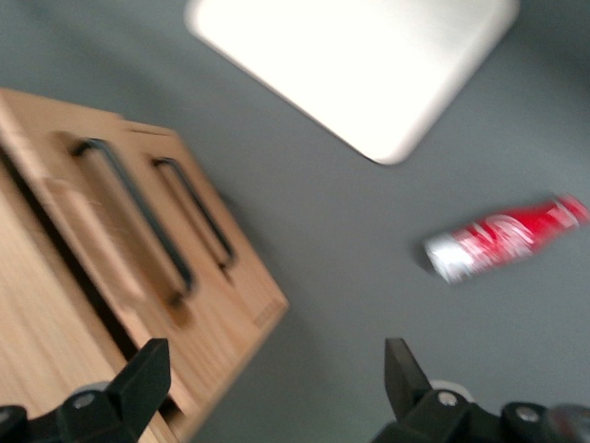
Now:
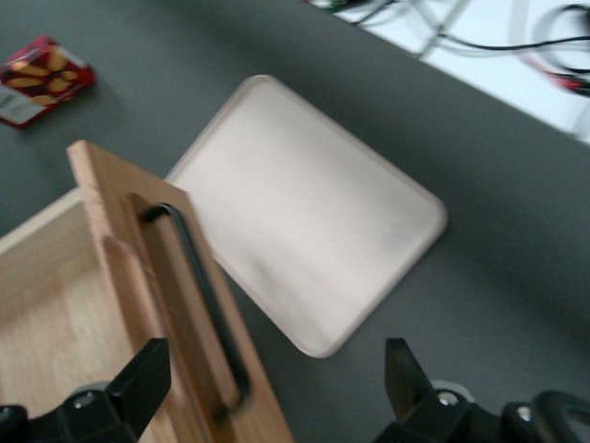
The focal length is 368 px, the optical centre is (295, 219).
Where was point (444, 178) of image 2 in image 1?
out of view
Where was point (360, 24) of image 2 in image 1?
out of view
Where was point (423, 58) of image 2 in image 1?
out of view
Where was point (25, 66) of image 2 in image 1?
out of view
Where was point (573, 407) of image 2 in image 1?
on the gripper
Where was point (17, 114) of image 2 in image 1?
out of view
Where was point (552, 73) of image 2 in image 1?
out of view
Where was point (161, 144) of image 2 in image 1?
out of view
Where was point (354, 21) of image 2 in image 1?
out of view
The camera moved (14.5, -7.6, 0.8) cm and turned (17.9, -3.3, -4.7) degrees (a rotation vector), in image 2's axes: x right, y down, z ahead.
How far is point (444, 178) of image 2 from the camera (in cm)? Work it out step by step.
Same point in image 1: out of view, so can't triangulate
Depth by eye ≈ 48.3 cm
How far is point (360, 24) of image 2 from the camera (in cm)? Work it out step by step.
Same point in image 1: out of view, so can't triangulate
Depth by eye ≈ 56.4 cm
